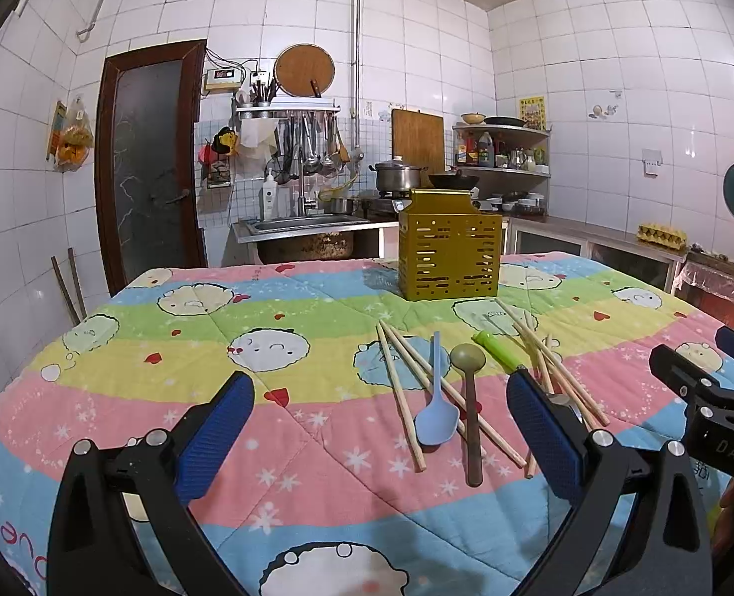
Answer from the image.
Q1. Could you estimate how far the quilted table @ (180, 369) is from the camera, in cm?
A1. 26.7 centimeters

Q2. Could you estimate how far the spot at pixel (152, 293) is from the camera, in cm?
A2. 46.1 centimeters

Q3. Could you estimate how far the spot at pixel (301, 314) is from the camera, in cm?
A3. 40.5 centimeters

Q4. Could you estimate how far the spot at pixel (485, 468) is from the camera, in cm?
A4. 16.6 centimeters

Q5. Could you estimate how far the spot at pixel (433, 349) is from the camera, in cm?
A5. 31.2 centimeters

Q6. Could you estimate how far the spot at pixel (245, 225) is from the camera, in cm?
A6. 135.8 centimeters

